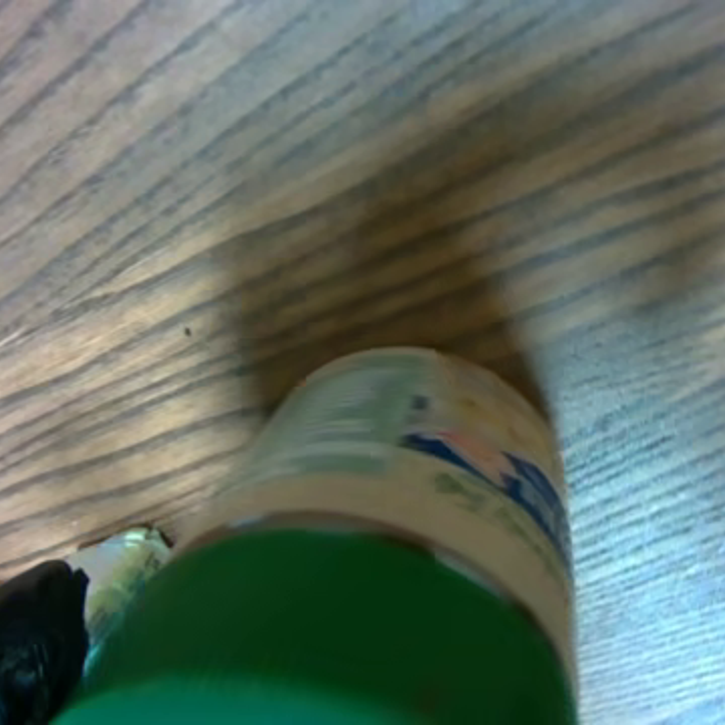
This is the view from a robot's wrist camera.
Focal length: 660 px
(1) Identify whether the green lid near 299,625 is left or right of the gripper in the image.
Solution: left
